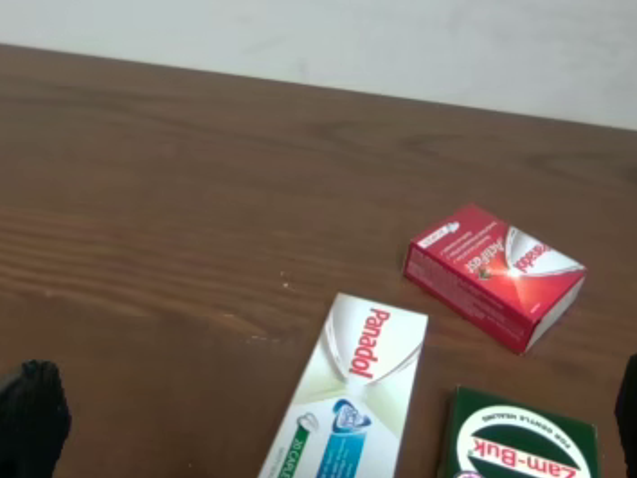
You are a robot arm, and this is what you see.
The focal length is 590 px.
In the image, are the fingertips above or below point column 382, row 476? Above
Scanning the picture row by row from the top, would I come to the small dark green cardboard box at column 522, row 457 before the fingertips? No
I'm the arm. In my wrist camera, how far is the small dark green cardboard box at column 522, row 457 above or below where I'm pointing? 14.1 centimetres down
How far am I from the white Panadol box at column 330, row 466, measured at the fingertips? About 15.7 centimetres
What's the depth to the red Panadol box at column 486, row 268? About 34.3 centimetres
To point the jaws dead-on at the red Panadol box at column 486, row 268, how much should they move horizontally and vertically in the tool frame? 9.3 centimetres right, then 12.5 centimetres down
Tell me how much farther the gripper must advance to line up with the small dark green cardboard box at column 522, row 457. About 9.9 centimetres
